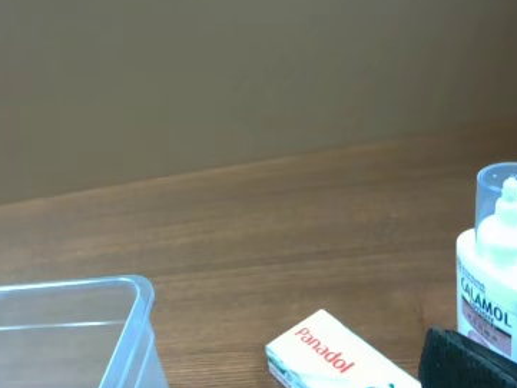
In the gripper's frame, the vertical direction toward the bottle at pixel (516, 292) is down.
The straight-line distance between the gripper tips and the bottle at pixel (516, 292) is 18.3cm.
